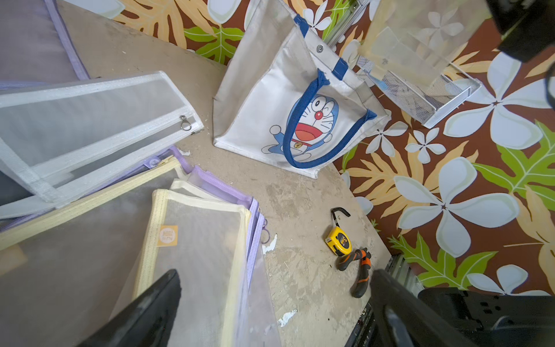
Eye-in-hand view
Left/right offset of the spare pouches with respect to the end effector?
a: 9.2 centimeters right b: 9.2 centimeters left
b

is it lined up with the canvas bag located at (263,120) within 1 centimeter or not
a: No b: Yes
a

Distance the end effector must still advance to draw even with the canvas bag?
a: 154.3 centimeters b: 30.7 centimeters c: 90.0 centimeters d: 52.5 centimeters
b

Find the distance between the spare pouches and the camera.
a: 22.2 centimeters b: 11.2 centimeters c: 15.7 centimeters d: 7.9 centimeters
a

